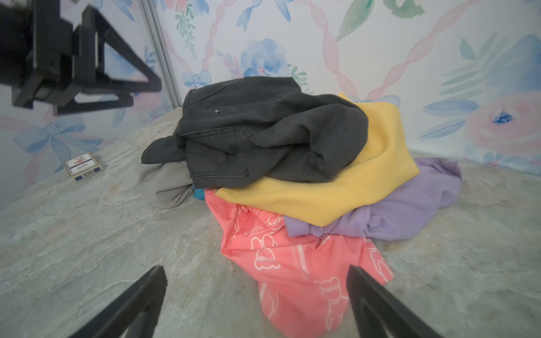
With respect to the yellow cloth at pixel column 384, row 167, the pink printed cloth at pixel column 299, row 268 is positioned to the left in the frame.
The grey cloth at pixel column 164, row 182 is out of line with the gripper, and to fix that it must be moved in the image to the right.
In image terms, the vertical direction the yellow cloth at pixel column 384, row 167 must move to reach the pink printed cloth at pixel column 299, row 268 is down.
